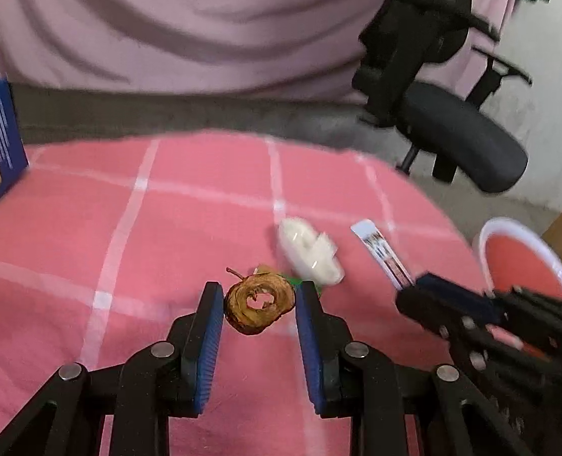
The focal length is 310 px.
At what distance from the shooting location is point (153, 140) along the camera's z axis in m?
0.246

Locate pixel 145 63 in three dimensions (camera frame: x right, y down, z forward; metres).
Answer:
(-0.395, -0.490, 0.759)

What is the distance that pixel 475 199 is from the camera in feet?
4.823

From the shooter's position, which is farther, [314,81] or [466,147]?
[314,81]

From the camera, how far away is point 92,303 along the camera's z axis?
5.28 inches

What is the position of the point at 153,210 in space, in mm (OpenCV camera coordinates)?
(-85, -12, 195)

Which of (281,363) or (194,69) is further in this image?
(194,69)

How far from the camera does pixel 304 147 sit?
30.4 centimetres

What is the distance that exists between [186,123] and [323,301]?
103.5 cm

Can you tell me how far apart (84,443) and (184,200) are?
0.180m

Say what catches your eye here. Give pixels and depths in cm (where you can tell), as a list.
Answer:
- black office chair (463, 127): 52.2 cm
- pink checked tablecloth (78, 267): 14.4 cm
- brown dried apple ring (258, 308)

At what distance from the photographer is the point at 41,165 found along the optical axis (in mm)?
186

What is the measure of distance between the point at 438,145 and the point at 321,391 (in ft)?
1.814

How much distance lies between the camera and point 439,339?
18.0 cm

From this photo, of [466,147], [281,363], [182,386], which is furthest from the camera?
[466,147]

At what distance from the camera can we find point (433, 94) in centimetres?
64.5

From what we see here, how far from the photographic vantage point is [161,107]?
3.229 feet

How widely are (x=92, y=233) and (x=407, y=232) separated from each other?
0.819ft
